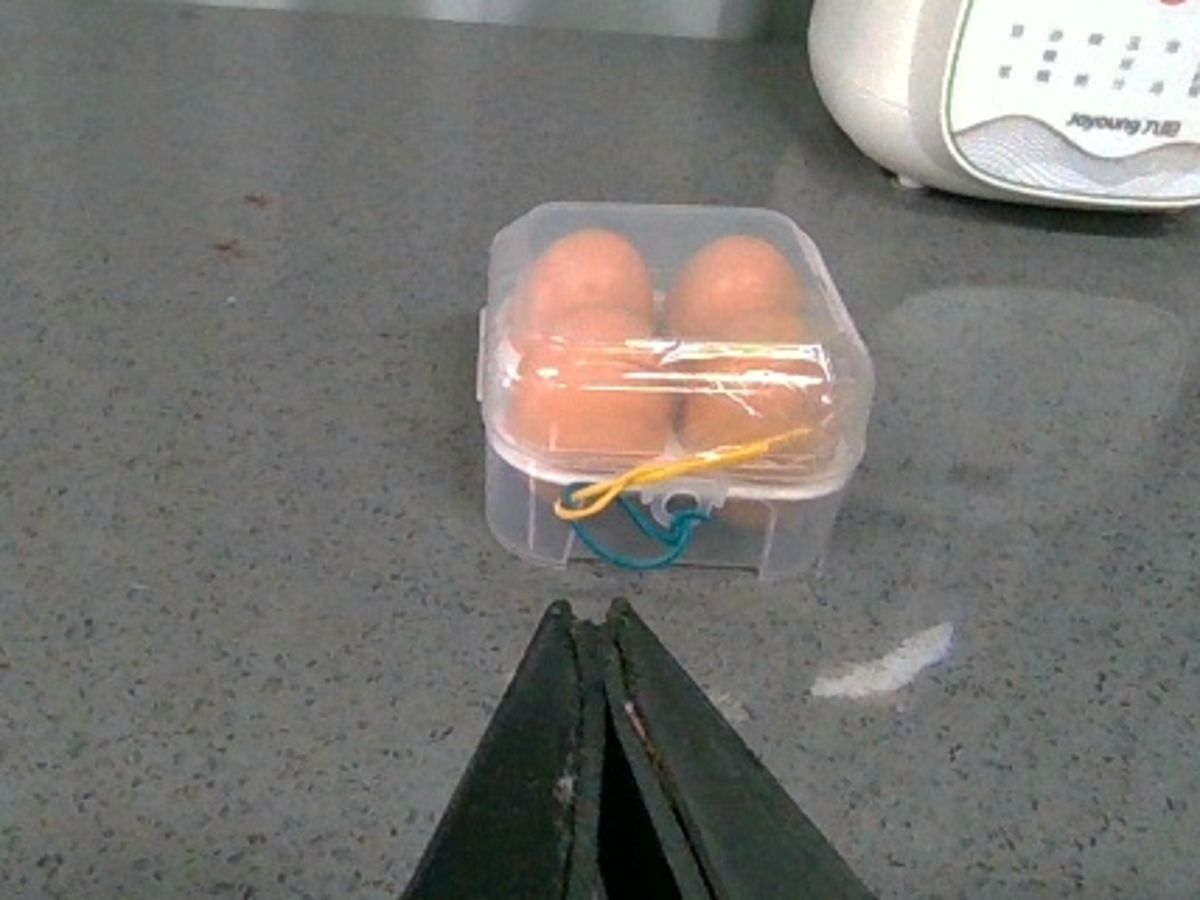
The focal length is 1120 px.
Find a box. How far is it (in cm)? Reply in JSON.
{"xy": [677, 360], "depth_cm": 28.1}
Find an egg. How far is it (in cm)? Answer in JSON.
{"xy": [738, 276], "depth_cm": 30.9}
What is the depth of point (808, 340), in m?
0.283
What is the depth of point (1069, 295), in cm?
44.7
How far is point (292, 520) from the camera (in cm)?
31.0
